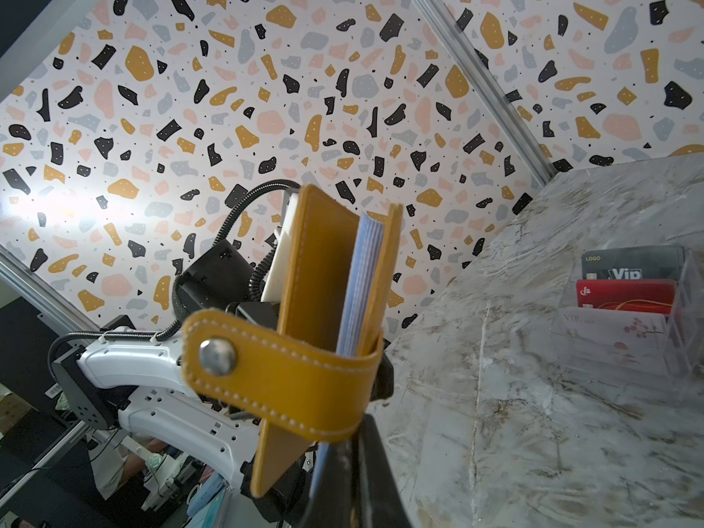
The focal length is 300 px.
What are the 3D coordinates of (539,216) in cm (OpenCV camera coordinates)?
(39.2, -9.4, 61.4)

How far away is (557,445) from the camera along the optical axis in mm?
297

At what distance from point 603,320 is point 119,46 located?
0.955m

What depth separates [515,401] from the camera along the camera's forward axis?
363mm

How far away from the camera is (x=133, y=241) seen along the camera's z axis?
0.683 meters

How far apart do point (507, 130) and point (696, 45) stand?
34.0 centimetres

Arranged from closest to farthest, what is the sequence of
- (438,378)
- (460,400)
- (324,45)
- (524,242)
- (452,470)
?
(452,470) < (460,400) < (438,378) < (524,242) < (324,45)

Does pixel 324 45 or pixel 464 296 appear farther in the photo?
pixel 324 45

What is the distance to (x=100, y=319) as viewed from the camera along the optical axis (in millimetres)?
698

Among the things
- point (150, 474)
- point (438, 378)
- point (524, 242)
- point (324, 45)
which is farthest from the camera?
point (150, 474)

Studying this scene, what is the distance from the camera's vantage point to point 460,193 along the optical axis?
2.390 ft

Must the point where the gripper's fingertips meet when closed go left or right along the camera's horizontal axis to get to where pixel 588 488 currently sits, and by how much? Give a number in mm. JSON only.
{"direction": "right", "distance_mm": 206}

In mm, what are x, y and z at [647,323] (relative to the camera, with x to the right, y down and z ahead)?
(270, 51, 267)

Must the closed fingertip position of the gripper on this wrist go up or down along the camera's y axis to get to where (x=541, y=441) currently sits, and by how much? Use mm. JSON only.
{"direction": "down", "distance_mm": 124}

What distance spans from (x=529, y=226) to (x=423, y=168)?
262mm

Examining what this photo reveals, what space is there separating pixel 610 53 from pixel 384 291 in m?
0.617

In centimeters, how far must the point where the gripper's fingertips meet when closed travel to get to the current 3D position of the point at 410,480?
38.0

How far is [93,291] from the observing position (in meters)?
0.685

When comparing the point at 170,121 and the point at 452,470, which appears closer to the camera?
the point at 452,470

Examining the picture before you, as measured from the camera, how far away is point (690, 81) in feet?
1.305

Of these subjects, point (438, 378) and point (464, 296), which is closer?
point (438, 378)

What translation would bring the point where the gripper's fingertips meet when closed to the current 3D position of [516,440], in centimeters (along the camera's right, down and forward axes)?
(18.4, 13.4, 23.4)

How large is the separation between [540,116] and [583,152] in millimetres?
113

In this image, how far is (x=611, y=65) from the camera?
1.507 feet

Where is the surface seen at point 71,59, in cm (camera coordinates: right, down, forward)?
(-59.0, -40.5, 62.7)

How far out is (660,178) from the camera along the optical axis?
1.447ft

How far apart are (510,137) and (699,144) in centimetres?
32.7
